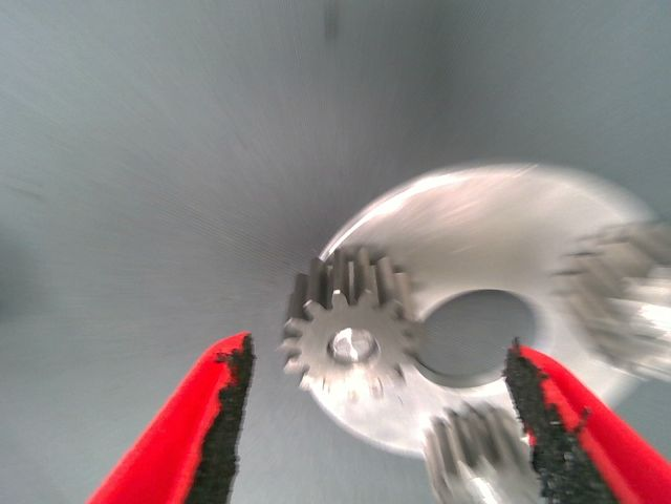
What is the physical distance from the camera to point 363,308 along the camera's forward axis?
11.5cm

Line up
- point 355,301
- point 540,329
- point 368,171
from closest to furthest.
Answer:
1. point 355,301
2. point 368,171
3. point 540,329

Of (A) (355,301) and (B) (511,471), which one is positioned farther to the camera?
(B) (511,471)

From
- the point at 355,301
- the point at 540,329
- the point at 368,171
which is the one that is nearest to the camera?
the point at 355,301

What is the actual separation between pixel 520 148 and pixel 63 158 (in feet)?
0.493

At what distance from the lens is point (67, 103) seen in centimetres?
12.6

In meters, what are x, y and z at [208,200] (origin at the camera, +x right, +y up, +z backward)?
(-0.047, 0.020, -0.142)

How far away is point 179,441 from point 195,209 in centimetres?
9.8

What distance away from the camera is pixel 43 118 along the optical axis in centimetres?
12.8

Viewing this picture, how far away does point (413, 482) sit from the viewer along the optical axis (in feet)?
0.734

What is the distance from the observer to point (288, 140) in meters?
0.132

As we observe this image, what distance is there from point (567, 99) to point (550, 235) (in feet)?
0.144

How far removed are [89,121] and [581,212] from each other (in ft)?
0.536

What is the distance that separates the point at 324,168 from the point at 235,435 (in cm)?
9.0

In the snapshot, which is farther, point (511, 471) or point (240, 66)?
point (511, 471)

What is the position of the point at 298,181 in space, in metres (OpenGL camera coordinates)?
(-0.015, 0.026, -0.138)

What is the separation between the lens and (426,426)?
183mm

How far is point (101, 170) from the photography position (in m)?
0.137

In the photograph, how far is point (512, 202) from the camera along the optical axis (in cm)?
13.5

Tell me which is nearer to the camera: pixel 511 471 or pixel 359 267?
pixel 359 267

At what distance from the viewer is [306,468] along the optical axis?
218mm

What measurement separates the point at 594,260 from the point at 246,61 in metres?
0.129

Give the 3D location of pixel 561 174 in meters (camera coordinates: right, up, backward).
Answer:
(0.073, 0.027, -0.135)
